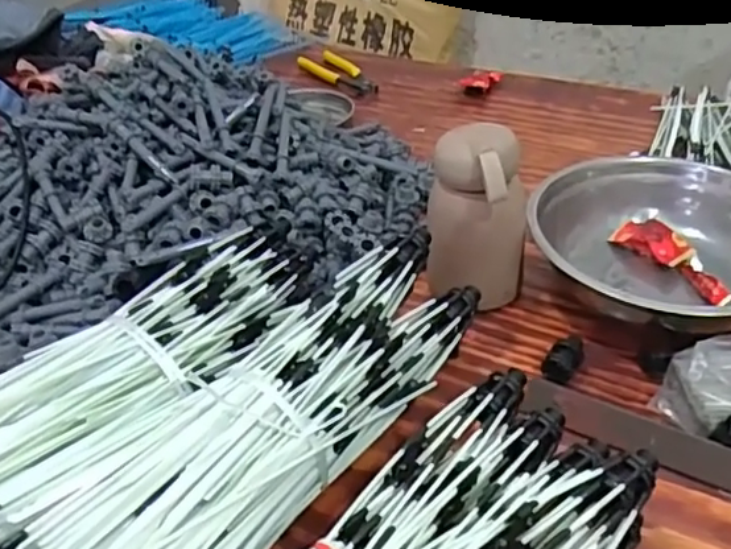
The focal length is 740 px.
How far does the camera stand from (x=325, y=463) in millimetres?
429

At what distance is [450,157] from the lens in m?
0.570

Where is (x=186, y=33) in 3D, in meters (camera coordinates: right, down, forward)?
(-0.308, -0.414, 1.280)

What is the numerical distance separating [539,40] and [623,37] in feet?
0.732

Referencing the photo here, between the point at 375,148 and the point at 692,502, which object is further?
the point at 375,148

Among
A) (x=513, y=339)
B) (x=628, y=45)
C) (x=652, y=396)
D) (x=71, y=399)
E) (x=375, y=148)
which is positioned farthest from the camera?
(x=628, y=45)

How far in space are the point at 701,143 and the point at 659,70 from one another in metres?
1.206

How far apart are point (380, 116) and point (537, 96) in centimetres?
21.8

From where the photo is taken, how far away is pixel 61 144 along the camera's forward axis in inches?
29.62

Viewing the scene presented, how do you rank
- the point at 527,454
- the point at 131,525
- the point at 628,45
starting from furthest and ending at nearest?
the point at 628,45, the point at 527,454, the point at 131,525

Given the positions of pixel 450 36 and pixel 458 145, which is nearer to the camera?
pixel 458 145

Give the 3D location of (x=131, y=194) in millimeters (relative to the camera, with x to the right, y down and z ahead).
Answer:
(-222, -76, 705)

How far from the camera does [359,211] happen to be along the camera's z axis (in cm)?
72.0

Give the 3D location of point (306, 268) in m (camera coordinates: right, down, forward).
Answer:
(-0.047, -0.005, 0.590)

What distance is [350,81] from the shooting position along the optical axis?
1.099m

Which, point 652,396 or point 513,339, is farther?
point 513,339

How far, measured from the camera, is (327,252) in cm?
68.7

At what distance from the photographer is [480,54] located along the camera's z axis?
6.924 feet

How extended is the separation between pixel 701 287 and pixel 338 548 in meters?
0.417

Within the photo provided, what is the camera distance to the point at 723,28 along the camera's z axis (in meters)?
1.752

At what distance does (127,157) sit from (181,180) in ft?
0.219

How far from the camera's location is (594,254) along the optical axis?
69.1 cm

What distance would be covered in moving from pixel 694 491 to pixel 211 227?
0.432m
